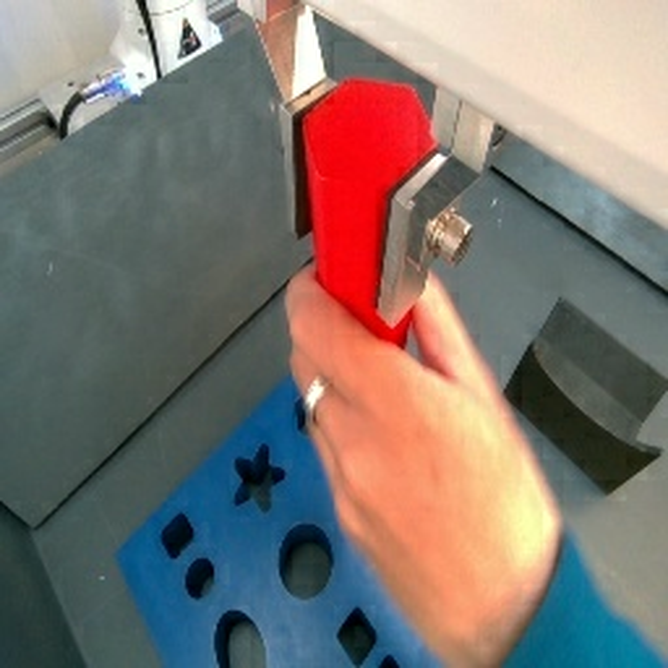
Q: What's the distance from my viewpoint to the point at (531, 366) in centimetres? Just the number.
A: 39.6
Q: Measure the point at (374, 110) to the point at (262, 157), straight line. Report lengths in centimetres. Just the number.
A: 37.2
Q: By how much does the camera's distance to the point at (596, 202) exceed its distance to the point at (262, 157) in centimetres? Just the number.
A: 9.4
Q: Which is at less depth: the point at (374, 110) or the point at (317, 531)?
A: point at (374, 110)
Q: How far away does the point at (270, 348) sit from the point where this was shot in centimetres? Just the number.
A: 46.3
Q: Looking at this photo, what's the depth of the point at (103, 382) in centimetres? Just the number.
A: 39.4
